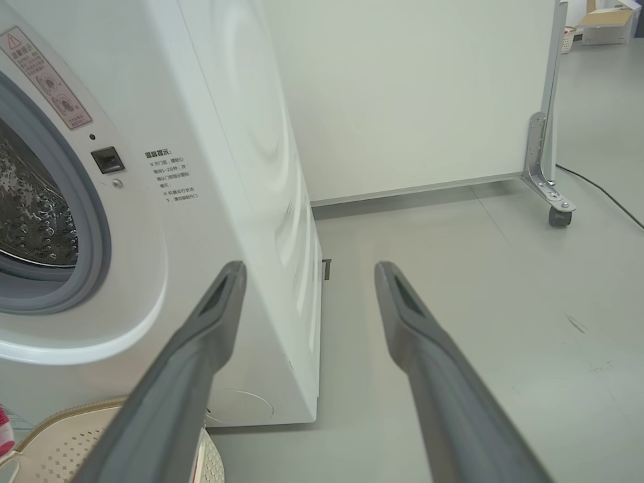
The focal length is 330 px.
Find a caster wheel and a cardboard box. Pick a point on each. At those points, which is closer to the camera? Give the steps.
Caster wheel: at (558, 217), depth ≈ 70.0 cm
Cardboard box: at (609, 24), depth ≈ 192.0 cm
Comparison: 70.0 < 192.0
Closer to the camera: caster wheel
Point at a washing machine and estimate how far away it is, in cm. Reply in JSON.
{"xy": [84, 165], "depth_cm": 26.7}
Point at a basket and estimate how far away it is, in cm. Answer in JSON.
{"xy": [51, 451], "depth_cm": 43.9}
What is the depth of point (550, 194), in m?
0.734
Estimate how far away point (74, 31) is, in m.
0.197
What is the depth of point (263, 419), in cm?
46.6
